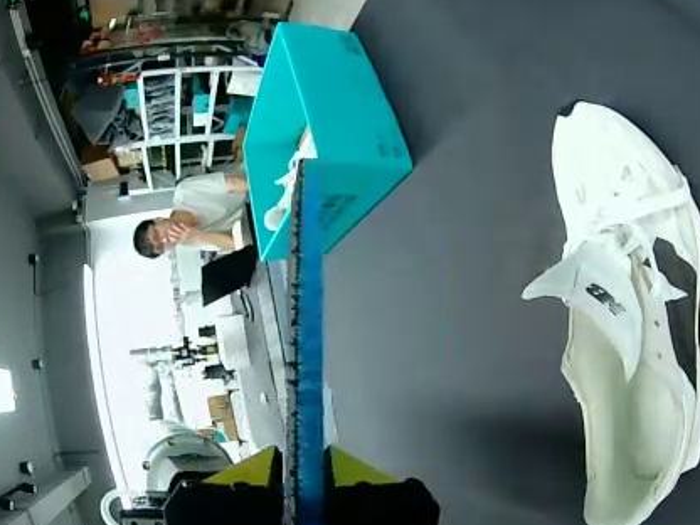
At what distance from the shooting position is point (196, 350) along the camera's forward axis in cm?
158.4

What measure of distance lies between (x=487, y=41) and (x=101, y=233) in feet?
17.637

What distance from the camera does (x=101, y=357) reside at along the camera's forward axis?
3742 millimetres

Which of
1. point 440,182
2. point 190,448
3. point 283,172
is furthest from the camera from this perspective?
point 283,172

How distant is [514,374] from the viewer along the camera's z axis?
334 millimetres

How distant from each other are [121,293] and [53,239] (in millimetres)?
1514

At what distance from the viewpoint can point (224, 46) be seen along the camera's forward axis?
8.895ft

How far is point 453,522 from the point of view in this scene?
1.318ft

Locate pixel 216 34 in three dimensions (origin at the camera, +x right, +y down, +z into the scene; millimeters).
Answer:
(-1167, -2270, 2731)

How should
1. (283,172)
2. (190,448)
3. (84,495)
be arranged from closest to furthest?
(190,448)
(283,172)
(84,495)

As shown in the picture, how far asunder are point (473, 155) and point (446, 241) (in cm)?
11.2

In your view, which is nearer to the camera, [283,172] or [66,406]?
[283,172]

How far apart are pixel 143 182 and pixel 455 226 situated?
5.212 m

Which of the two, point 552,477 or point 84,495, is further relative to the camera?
point 84,495

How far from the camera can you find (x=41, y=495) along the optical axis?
1.849 meters

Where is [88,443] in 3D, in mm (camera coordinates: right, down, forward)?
(-3442, 2297, 3267)

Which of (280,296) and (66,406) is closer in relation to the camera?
(280,296)

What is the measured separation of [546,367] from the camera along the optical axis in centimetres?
29.6

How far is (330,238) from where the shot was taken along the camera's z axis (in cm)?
66.3

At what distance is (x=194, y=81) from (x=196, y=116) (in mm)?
459

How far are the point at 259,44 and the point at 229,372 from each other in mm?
3540

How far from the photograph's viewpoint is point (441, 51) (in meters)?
0.374

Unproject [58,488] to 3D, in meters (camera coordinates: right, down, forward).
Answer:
(-3.057, 2.292, 2.178)
